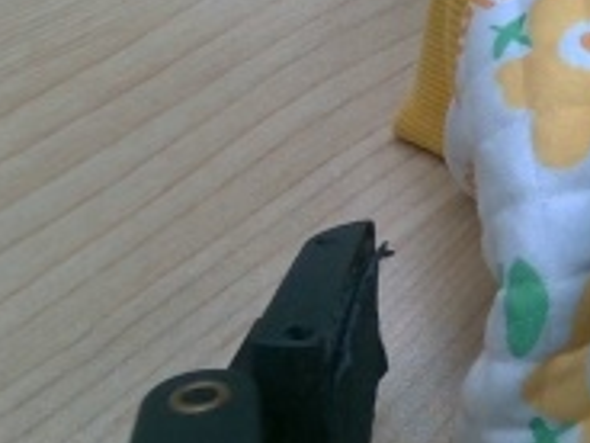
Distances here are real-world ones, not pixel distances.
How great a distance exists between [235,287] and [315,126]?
0.140 feet

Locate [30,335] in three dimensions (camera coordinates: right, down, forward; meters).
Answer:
(-0.049, 0.022, 0.146)

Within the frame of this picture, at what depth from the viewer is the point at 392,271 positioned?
146 millimetres

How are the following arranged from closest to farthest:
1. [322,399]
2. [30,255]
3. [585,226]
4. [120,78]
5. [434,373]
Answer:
[322,399], [585,226], [434,373], [30,255], [120,78]

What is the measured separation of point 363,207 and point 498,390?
0.212 ft

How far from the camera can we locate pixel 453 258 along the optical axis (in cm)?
14.6

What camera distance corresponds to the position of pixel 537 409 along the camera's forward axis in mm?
95

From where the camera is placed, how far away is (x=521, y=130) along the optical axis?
0.10 meters

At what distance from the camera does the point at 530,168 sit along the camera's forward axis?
0.321 ft

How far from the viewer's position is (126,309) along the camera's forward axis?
0.15m

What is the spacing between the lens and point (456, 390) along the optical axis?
132mm

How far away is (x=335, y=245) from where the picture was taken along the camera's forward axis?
0.315ft

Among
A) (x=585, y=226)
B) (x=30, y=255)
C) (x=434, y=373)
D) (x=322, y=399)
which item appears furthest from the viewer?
(x=30, y=255)

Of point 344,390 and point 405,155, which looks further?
point 405,155

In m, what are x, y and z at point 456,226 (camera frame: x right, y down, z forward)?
(0.035, 0.001, 0.149)

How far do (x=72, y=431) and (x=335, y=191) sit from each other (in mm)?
69

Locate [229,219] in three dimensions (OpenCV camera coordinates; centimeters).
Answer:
(-1.3, 0.0, 15.5)

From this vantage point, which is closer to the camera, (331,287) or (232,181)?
(331,287)

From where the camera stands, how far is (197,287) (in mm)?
148

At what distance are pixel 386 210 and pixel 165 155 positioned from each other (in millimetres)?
51

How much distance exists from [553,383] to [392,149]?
0.08 meters

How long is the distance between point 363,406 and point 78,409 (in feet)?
0.23
